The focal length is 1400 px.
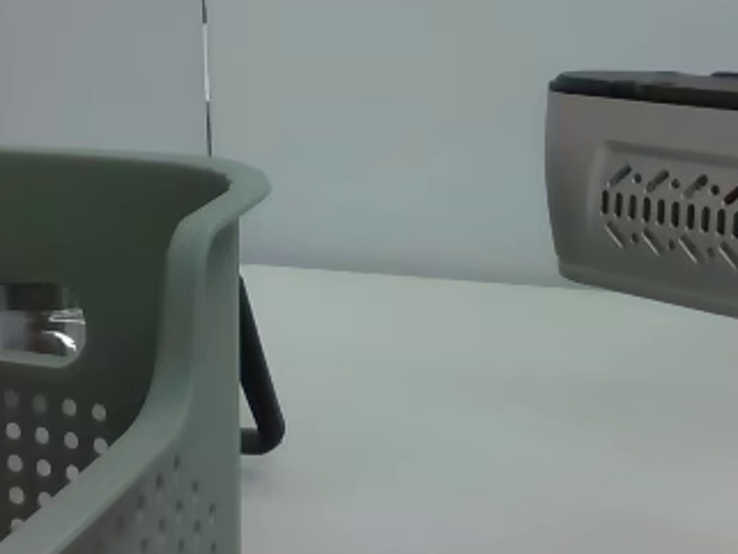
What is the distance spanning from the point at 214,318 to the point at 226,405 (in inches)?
1.43

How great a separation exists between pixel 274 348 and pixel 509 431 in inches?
6.84

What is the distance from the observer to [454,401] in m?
0.719

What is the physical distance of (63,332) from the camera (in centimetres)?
57.3

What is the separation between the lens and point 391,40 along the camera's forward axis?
919mm

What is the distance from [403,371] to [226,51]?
1.011 feet

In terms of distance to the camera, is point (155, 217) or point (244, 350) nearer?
point (155, 217)

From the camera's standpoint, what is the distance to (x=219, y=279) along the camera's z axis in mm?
309

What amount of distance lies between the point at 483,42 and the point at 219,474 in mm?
609

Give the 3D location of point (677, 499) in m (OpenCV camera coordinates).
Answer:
(0.129, 0.094, 0.609)

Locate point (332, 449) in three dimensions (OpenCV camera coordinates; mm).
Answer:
(-17, 81, 658)

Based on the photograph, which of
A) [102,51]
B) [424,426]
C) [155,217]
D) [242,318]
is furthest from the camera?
[102,51]

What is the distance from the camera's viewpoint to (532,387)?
736mm

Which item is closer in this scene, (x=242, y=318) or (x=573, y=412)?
(x=242, y=318)

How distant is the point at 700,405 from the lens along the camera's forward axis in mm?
711

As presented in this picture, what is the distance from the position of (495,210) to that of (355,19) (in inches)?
6.16

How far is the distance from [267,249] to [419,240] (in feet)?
0.367

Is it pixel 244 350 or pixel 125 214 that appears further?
pixel 244 350

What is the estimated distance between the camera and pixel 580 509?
0.599 meters

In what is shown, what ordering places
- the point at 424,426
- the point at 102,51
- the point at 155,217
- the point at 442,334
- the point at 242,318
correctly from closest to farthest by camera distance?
the point at 155,217, the point at 242,318, the point at 424,426, the point at 442,334, the point at 102,51

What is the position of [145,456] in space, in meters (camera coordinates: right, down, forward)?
(-0.043, 0.035, 0.272)

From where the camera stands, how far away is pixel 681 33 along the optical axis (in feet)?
2.834

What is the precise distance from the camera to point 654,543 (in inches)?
22.44
